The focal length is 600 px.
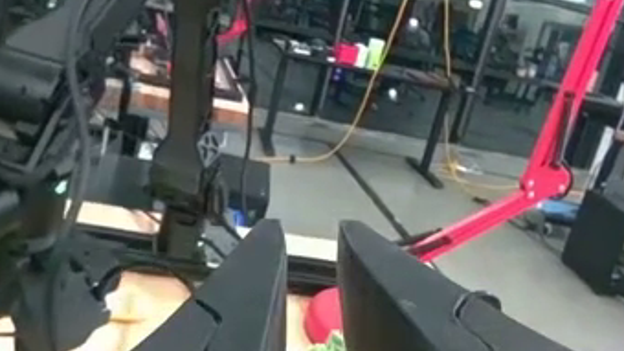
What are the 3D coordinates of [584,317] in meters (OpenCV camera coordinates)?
(1.290, 0.668, 2.984)

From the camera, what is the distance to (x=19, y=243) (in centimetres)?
39.1

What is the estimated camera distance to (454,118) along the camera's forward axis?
5.185 meters

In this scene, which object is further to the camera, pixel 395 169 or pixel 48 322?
pixel 395 169

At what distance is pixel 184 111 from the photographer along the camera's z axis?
643 mm

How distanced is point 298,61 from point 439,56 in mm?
1260

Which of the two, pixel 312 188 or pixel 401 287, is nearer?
pixel 401 287

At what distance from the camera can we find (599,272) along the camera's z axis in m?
3.386

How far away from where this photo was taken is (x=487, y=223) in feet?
2.304

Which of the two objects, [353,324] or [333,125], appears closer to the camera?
[353,324]

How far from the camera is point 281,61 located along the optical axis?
4.564 m

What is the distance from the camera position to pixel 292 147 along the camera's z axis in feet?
15.234

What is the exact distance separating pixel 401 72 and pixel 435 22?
61.5 cm

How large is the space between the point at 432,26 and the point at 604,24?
4542 millimetres

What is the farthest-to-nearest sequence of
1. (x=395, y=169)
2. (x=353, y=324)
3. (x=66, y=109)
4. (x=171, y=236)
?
(x=395, y=169) → (x=171, y=236) → (x=66, y=109) → (x=353, y=324)

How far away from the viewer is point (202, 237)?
29.24 inches

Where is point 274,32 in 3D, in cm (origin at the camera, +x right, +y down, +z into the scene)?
(-31.1, -116.2, 478.4)

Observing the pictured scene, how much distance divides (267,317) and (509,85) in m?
5.427

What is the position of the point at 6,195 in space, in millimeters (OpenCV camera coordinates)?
(-188, 13, 354)

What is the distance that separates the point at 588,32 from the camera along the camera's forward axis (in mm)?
652

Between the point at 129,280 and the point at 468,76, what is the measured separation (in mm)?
4781

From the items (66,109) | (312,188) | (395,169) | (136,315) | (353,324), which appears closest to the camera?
(353,324)

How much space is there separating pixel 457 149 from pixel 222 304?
532.6 centimetres
